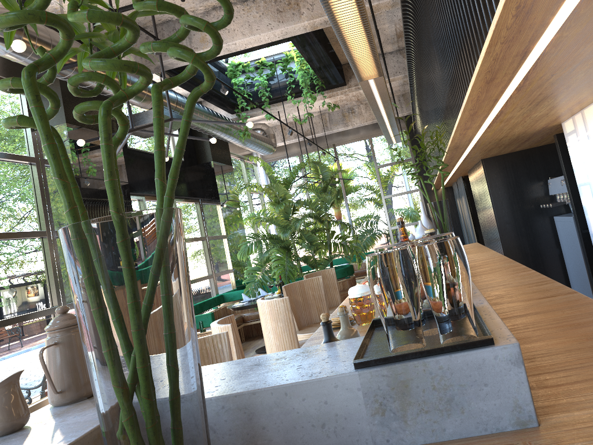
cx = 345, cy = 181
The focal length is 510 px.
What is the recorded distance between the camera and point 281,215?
9839 mm

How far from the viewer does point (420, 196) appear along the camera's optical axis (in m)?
13.2

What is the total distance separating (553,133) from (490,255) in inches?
85.6

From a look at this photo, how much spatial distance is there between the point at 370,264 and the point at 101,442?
63 centimetres

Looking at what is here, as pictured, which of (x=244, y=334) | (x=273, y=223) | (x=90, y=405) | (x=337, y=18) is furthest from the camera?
(x=273, y=223)

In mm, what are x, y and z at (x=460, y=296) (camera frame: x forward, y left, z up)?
(1012, -227, -226)

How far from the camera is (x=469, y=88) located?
2.58m

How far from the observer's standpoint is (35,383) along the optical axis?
5.00 meters

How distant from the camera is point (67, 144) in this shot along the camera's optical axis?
18.5 ft

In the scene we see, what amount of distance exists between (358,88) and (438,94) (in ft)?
15.2

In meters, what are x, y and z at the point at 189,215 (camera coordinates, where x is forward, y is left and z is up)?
(9.11, 2.77, -0.61)

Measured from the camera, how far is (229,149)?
38.3ft

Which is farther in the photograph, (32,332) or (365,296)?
(32,332)

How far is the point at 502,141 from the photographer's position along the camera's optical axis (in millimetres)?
5231

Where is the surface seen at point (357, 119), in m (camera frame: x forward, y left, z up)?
(12.67, -0.29, 1.52)

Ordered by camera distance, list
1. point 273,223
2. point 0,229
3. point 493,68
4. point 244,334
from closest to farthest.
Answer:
point 493,68
point 0,229
point 244,334
point 273,223

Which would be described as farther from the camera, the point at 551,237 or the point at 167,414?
the point at 551,237

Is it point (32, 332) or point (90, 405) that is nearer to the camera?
point (90, 405)

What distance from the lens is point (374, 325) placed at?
54.8 inches

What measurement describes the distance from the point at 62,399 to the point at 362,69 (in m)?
2.09

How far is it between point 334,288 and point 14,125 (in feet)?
15.7

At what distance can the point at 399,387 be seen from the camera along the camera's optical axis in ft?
3.19

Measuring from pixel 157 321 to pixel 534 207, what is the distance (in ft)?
21.2
